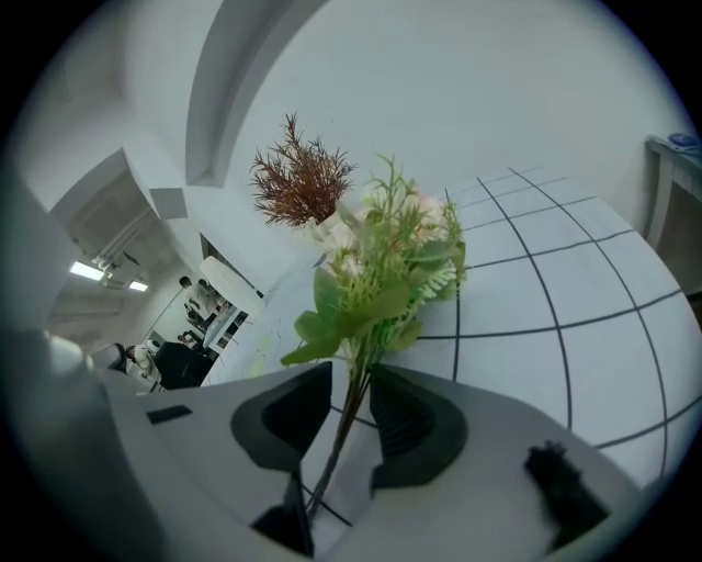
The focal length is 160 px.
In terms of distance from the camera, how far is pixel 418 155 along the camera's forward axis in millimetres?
345

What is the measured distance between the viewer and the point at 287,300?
36.5 centimetres

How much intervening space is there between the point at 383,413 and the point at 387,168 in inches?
20.13

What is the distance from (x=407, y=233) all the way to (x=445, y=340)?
3.14 inches

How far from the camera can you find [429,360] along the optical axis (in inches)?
3.98

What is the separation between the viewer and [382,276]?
106 mm

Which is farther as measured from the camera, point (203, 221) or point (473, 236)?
point (203, 221)

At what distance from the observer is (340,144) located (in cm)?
39.8

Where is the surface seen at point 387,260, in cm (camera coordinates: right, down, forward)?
(2.3, -1.4, 10.7)

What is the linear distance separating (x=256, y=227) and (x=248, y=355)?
866 millimetres

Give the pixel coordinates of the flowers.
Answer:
(383,268)

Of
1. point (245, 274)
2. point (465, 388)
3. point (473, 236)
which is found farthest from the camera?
point (245, 274)

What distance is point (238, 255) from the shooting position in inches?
34.15

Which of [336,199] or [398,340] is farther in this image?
[336,199]

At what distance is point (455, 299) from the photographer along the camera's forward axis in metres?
0.124

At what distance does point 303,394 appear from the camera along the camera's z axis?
0.071 m

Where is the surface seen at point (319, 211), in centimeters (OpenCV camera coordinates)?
(-7.4, -15.5, 34.5)

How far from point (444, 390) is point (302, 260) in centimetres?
57.3
